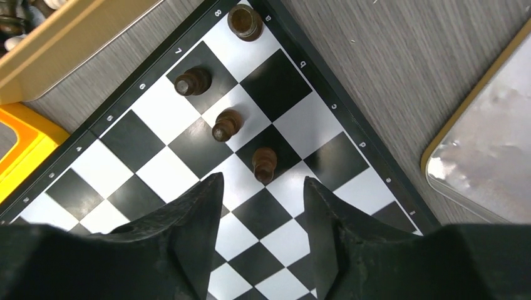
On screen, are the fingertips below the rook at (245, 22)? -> Yes.
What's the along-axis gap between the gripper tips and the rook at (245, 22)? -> 4.2 centimeters.
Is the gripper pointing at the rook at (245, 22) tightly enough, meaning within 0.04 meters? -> No.
